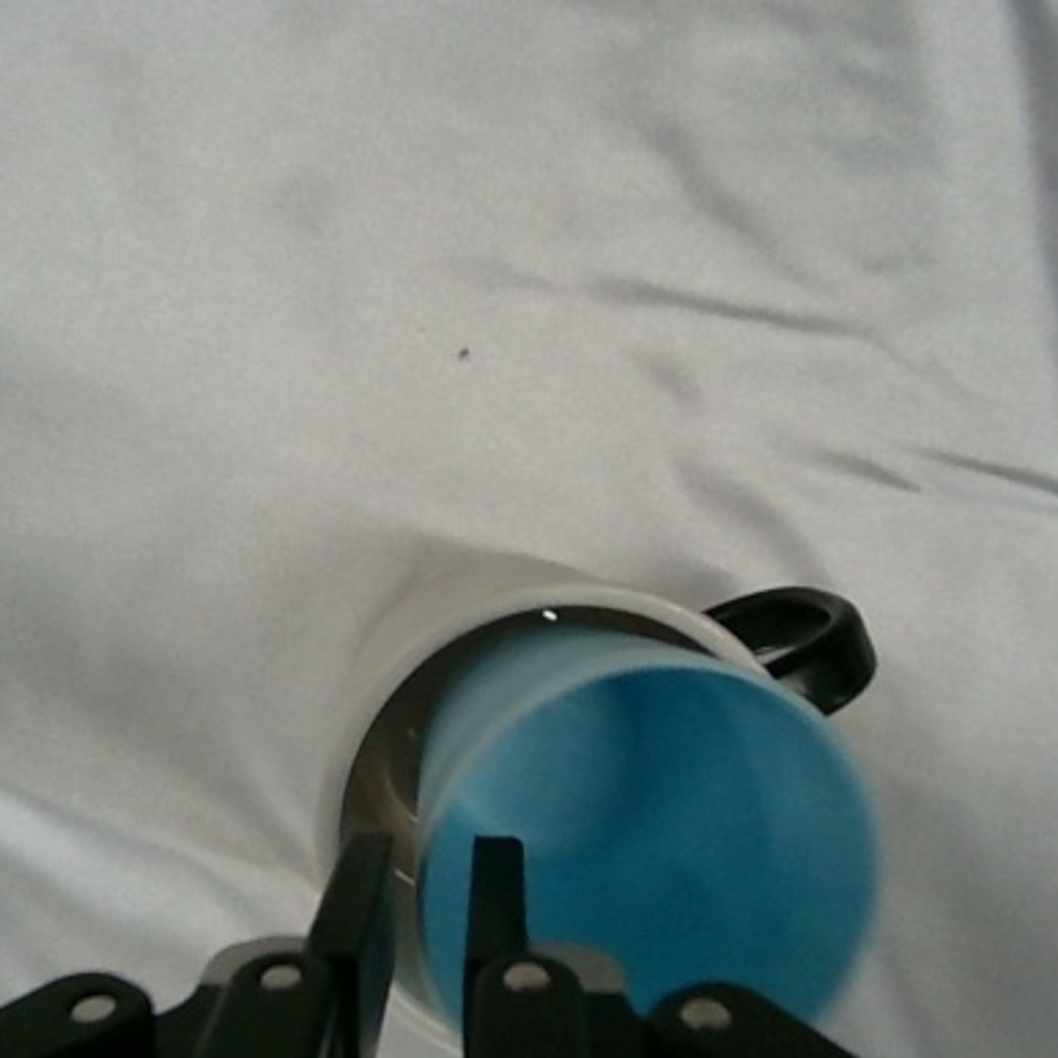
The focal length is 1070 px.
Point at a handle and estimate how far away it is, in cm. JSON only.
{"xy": [812, 640], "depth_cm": 26.9}
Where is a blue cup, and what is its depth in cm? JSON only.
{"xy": [670, 818], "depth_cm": 22.6}
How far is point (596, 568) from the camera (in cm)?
28.2
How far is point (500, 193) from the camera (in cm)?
27.1
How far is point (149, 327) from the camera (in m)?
0.263
